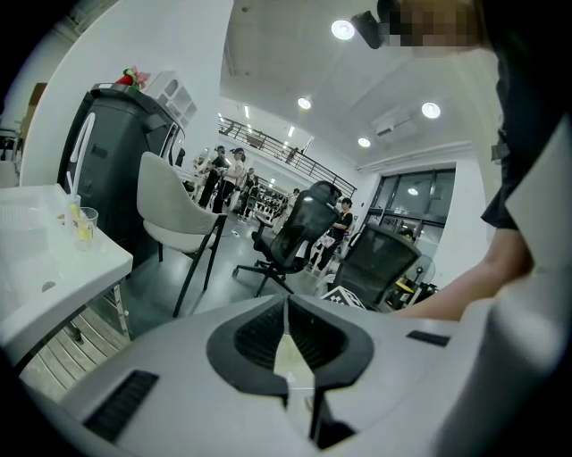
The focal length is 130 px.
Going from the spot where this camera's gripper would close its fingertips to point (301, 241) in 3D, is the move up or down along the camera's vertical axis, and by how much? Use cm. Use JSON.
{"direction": "down", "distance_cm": 6.1}

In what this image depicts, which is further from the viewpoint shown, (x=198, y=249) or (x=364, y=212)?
(x=364, y=212)

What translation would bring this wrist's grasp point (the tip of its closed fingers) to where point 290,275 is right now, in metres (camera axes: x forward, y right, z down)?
(1.815, 0.081, 0.647)

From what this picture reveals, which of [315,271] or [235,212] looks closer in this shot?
[315,271]

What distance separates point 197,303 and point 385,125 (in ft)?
19.589

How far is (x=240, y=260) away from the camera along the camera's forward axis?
1674 millimetres

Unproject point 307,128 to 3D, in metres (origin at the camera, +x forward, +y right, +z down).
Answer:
(5.384, 1.065, -4.602)

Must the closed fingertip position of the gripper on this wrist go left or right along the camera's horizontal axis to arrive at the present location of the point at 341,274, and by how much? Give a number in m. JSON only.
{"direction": "right", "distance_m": 0.428}

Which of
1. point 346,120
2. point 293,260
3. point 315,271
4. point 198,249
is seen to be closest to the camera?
point 198,249

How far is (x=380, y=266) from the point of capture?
86.2cm

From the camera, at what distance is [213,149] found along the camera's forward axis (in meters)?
3.463

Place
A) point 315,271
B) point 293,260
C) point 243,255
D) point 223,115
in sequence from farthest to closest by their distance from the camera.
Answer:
1. point 223,115
2. point 315,271
3. point 243,255
4. point 293,260

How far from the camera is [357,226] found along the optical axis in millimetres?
5450

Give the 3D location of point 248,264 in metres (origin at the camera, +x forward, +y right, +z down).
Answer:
(1.663, -0.460, 0.470)

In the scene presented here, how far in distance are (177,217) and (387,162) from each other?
6575 millimetres

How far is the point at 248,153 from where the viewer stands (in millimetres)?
5206

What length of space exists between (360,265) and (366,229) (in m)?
0.284

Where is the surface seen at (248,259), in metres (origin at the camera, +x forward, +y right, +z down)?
(1.792, -0.506, 0.431)

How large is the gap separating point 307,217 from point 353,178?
6349mm

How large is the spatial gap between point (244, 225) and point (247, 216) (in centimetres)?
106.1

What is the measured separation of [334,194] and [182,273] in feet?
4.615

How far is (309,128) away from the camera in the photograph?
534.6 centimetres

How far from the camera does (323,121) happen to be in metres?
4.791

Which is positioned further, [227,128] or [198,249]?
[227,128]

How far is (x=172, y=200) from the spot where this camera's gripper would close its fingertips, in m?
0.560

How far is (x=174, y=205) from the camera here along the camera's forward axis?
0.436 metres

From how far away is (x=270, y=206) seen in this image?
580.2 cm
